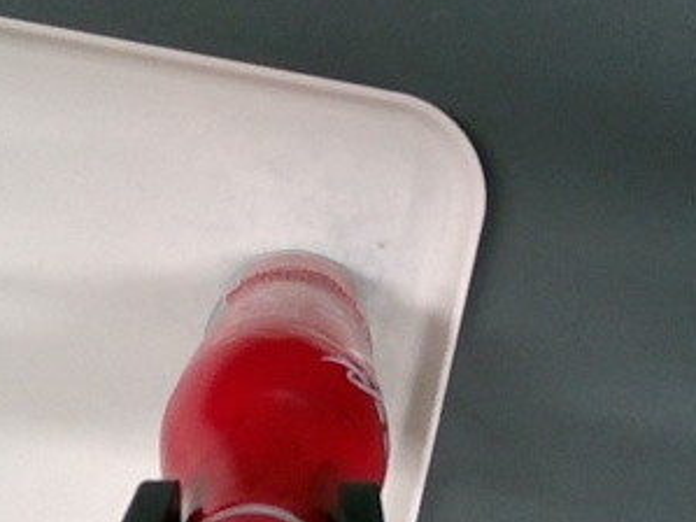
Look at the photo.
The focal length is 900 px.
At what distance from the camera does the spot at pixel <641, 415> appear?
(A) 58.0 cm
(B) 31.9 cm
B
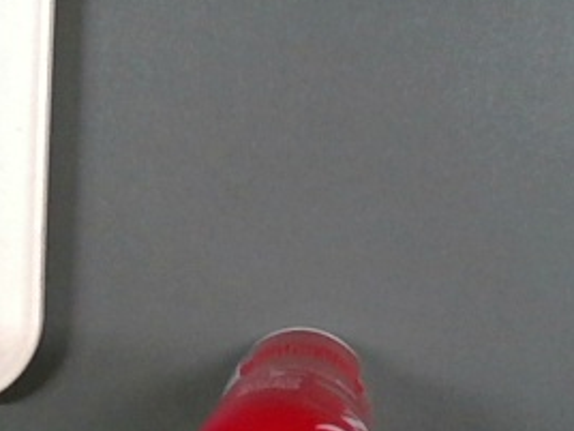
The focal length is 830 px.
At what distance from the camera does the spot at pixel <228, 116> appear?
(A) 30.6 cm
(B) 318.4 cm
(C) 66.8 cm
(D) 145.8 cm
A
